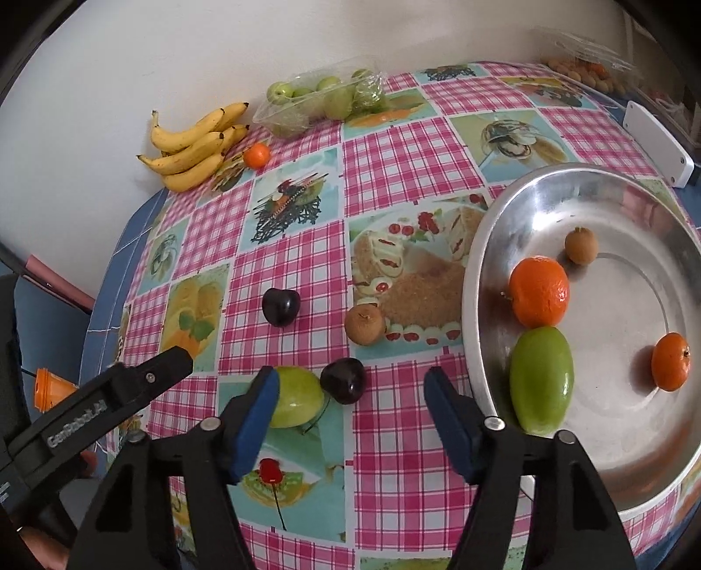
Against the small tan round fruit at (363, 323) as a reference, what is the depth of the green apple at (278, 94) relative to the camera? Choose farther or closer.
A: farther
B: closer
A
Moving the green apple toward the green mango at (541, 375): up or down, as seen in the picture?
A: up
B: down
B
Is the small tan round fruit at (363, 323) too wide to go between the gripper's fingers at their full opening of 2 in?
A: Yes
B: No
B
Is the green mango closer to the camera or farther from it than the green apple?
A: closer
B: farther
A
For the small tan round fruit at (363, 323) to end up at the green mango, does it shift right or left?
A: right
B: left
A
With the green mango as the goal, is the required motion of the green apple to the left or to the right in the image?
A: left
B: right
B
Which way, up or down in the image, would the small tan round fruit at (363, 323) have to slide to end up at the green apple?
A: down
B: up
B
